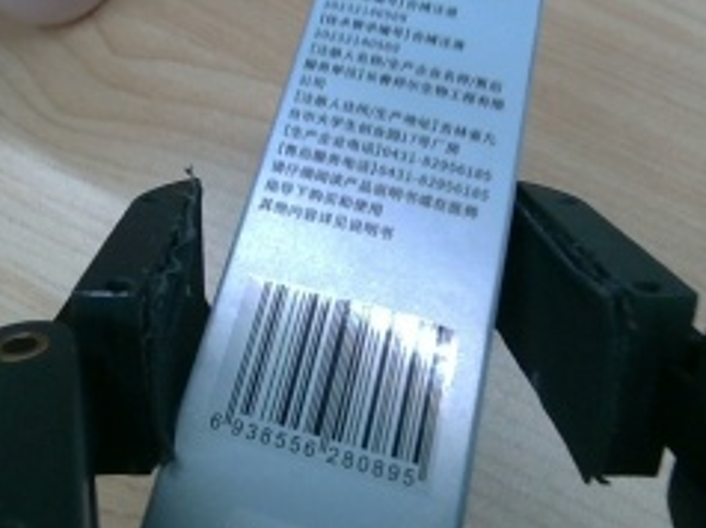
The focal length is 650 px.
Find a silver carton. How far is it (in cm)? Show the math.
Location: (384, 218)
Opposite edges: (244, 211), (505, 255)
Size in the image = sqrt((505 - 244)^2 + (255 - 211)^2) = 265 px
Actual size: about 3.4 cm
Distance = focal length * actual size / size in the image = 650 * 3.4 / 265 = 8.3 cm
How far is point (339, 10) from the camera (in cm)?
9.6
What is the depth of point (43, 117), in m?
0.191
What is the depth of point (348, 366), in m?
0.077
